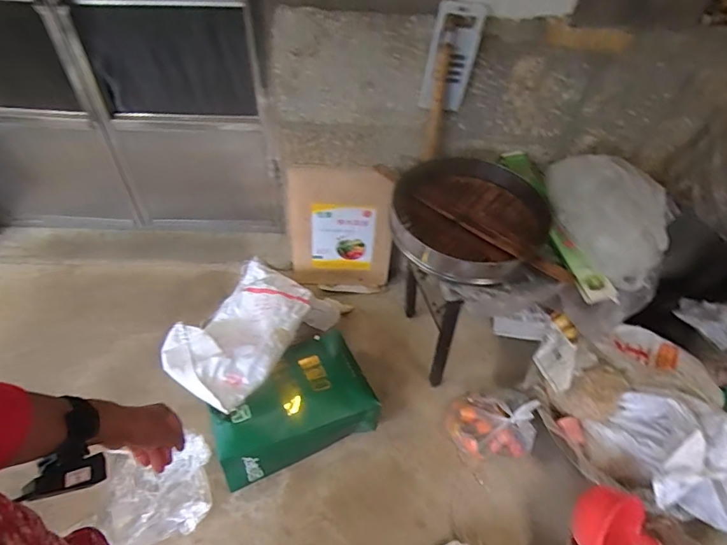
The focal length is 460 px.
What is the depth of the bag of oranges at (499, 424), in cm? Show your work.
Endpoints: (446, 427), (535, 427)
Physical span ≈ 24.8 cm
Span in pixels = 535 − 446 = 89 px
Depth = focal length × physical span ÷ span in pixels = 460 × 24.8 ÷ 89 = 128.2 cm
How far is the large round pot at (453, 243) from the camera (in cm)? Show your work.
Endpoints: (390, 221), (552, 221)
Physical span ≈ 40.7 cm
Span in pixels = 552 − 390 = 162 px
Depth = focal length × physical span ÷ span in pixels = 460 × 40.7 ÷ 162 = 115.6 cm
